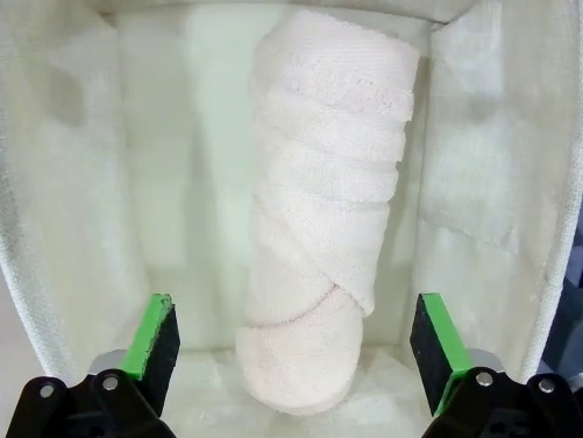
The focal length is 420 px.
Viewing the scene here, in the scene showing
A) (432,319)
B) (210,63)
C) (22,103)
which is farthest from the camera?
(210,63)

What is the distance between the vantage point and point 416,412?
0.239 m

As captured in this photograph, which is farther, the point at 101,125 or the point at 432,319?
the point at 101,125

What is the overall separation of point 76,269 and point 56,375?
0.052 meters

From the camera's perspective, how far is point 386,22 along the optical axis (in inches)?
8.33

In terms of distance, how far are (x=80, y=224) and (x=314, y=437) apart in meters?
0.179

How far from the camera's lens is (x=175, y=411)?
0.250 m

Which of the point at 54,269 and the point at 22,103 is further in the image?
the point at 54,269

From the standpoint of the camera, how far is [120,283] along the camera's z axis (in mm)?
230

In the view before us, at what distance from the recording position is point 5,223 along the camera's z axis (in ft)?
0.437

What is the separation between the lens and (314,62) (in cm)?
17.4

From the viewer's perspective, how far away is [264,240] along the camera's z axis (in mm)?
208

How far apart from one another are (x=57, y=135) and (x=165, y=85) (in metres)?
0.072

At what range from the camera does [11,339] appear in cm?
30.4

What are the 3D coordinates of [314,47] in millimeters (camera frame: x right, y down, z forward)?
(10, -74, 173)

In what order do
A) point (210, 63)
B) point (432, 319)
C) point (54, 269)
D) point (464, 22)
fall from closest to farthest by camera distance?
point (432, 319) < point (54, 269) < point (464, 22) < point (210, 63)

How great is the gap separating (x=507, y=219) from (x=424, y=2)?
11.8 cm

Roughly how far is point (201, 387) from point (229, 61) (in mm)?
208

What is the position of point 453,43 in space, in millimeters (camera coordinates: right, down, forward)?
(86, -93, 202)

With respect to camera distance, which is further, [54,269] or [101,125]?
[101,125]

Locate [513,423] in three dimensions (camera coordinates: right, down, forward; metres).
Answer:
(0.053, 0.050, 0.085)

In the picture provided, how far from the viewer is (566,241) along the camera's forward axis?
0.460 feet

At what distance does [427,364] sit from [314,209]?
0.313 feet
